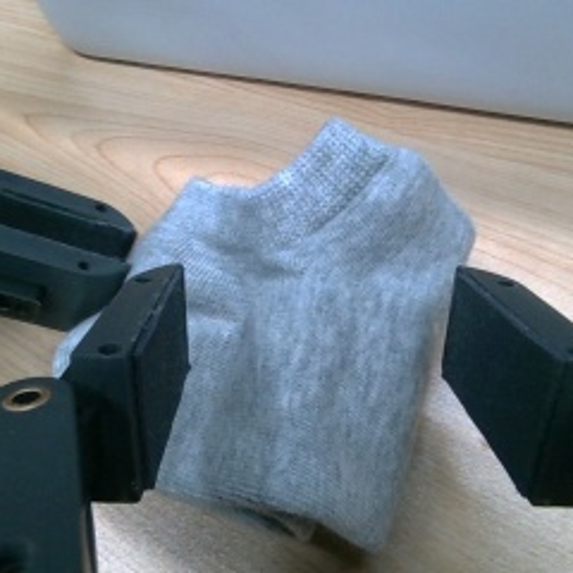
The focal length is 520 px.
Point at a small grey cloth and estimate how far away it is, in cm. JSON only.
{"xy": [321, 251], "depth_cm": 9.2}
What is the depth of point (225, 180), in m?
0.176
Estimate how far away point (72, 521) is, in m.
0.046
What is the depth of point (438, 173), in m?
0.161
